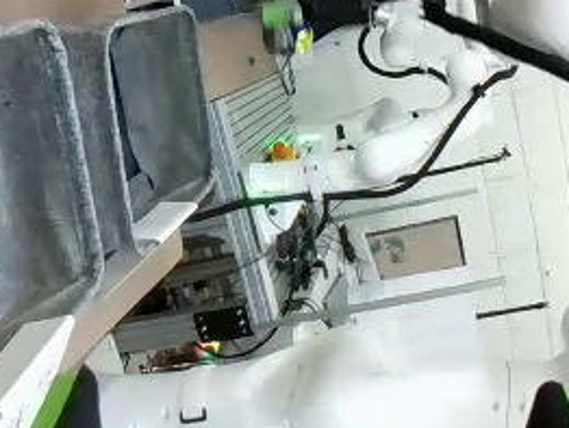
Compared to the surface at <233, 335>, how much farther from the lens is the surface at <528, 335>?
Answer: 98 cm, approximately.
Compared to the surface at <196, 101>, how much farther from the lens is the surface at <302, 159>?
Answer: 111 cm, approximately.
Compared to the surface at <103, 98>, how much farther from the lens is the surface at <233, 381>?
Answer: 25 cm, approximately.
